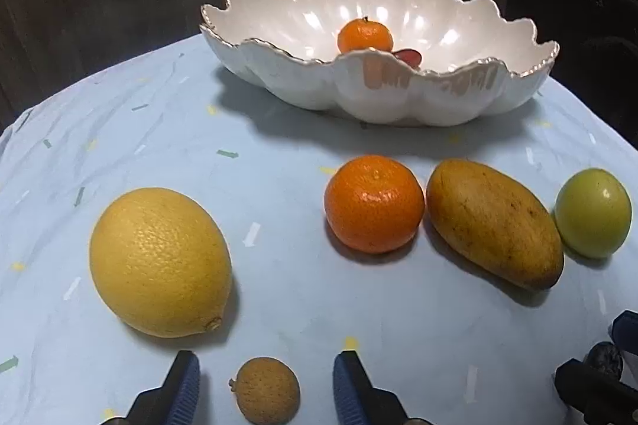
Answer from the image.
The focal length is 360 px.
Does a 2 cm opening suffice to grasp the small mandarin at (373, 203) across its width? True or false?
false
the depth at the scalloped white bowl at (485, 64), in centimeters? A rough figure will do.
about 13 cm
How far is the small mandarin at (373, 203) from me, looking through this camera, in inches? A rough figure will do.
about 6 in
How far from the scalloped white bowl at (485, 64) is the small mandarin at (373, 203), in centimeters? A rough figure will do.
about 10 cm
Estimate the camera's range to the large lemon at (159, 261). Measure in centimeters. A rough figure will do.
about 11 cm
